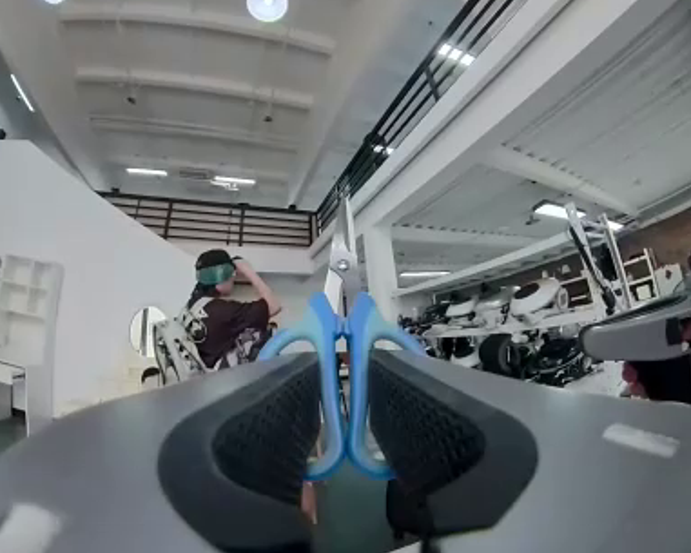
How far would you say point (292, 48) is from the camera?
4.116 m

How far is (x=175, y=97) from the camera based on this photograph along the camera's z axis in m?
4.657

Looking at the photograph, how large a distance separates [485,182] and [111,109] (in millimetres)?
7939

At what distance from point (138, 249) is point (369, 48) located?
13.736 feet

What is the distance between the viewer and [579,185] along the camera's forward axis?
2.655 meters

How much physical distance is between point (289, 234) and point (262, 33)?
3925mm

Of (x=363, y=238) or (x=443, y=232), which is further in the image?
(x=443, y=232)

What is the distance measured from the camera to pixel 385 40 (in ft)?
9.458

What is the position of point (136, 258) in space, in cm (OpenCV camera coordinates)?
(-248.1, -11.8, 282.7)

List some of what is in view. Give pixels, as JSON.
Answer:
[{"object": "scissors", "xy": [343, 356]}]

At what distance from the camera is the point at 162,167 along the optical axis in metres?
6.488

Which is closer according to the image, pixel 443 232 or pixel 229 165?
pixel 443 232

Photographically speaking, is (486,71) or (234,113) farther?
(234,113)

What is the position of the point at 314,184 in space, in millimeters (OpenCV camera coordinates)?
(-960, -2815, 7997)

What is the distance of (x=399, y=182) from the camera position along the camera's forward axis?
96.96 inches

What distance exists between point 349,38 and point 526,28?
3.895m

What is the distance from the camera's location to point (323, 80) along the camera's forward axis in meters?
4.747

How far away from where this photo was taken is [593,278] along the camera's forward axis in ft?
3.539
